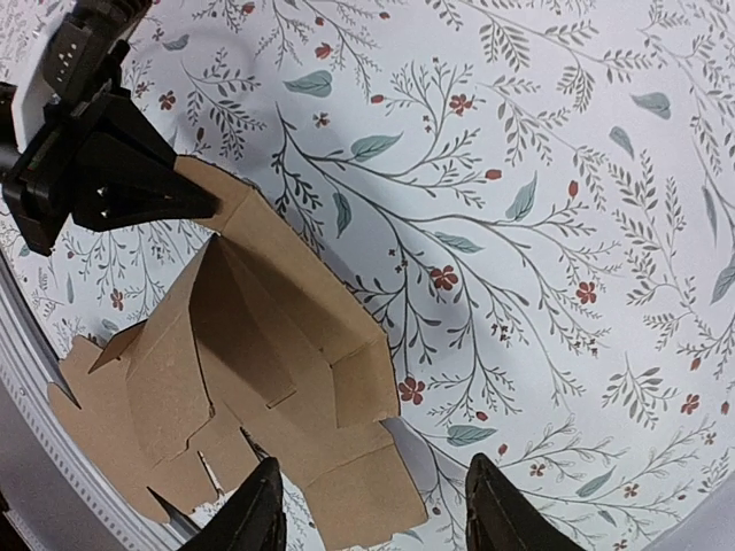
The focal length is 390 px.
depth from camera for the spot at column 409, row 304
(Unit: centimetres) Tell me briefly. Answer: The camera is 23.8 centimetres from the spot at column 409, row 304.
depth from camera for the spot at column 641, row 144
(Unit: centimetres) Tell me briefly. Answer: The camera is 19.7 centimetres from the spot at column 641, row 144.
depth from camera for the spot at column 503, row 307
(Unit: centimetres) Tell me briefly. Answer: The camera is 22.7 centimetres from the spot at column 503, row 307.
depth from camera for the spot at column 365, row 478
(Unit: centimetres) Tell me briefly. Answer: The camera is 24.4 centimetres from the spot at column 365, row 478.
